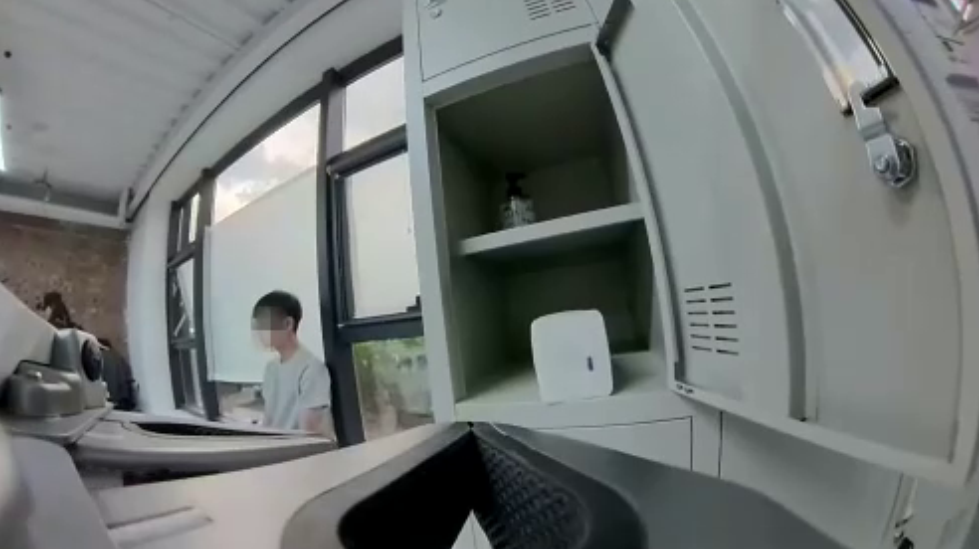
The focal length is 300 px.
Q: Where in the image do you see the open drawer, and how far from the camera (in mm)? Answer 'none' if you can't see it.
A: none
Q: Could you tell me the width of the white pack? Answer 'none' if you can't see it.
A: 80 mm
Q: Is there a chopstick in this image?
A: no
